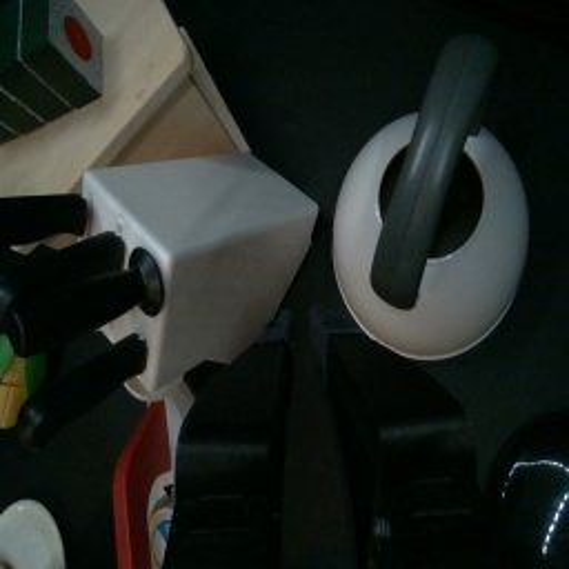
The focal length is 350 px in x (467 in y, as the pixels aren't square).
is the kettle located at column 434, row 223 further away than 0.09 m from cam yep
Going by depth from the camera, is the point at column 76, row 472 the nearer one relative to the point at column 194, row 523? nope
distance camera the point at column 518, row 383
Reply in plain English. From the lens, the point at column 518, row 383 is about 0.221 m away.
The point at column 290, row 72 nearer to the lens than the point at column 456, row 350? nope
depth from camera for the point at column 267, row 312
Reply in plain English. In camera coordinates, the point at column 267, row 312 has a depth of 0.260 m.
